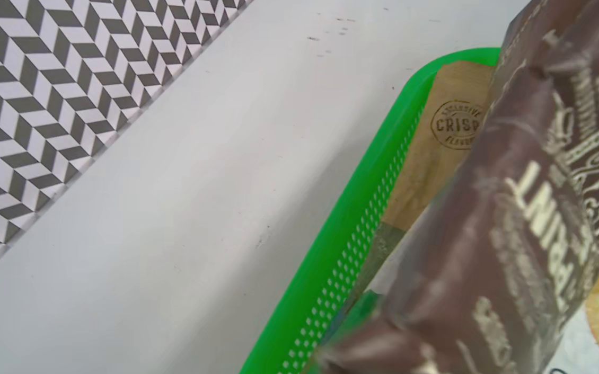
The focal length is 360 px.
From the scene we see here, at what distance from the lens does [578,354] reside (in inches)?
7.58

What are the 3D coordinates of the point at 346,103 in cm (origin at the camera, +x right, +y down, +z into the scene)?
(5.7, -9.3, 44.3)

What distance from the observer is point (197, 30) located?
58.6cm

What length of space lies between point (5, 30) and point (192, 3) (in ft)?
0.852

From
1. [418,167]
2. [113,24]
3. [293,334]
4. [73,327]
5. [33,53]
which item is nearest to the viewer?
[293,334]

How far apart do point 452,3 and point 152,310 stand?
52.1 cm

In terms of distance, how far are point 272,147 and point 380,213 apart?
0.629ft

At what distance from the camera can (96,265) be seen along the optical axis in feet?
1.272

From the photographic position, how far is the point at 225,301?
33.5cm

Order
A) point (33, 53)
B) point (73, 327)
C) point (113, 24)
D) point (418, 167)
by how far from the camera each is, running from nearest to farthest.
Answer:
point (418, 167) < point (73, 327) < point (33, 53) < point (113, 24)

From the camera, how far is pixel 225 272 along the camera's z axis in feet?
1.150

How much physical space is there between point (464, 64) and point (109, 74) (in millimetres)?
441

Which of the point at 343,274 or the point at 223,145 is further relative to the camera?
the point at 223,145

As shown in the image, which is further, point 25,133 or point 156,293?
point 25,133

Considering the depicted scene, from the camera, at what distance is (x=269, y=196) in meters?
0.390

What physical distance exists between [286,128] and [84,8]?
0.286m

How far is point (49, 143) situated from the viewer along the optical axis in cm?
45.4

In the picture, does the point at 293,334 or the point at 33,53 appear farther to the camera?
the point at 33,53

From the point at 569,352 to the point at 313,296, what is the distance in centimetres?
14.3

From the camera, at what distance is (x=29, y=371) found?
0.331 m

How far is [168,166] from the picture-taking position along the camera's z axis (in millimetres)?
446

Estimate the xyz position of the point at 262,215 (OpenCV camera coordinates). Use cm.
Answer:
(-3.9, 3.0, 37.9)

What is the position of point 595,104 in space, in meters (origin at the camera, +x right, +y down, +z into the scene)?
(0.078, -0.020, 0.099)
